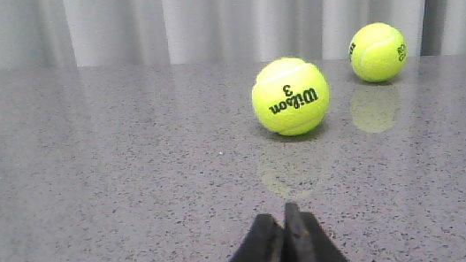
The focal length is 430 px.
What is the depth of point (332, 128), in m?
0.40
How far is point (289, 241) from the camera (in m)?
0.11
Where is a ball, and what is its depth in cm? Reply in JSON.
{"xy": [290, 91], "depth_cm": 35.2}
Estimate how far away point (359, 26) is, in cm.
63.9
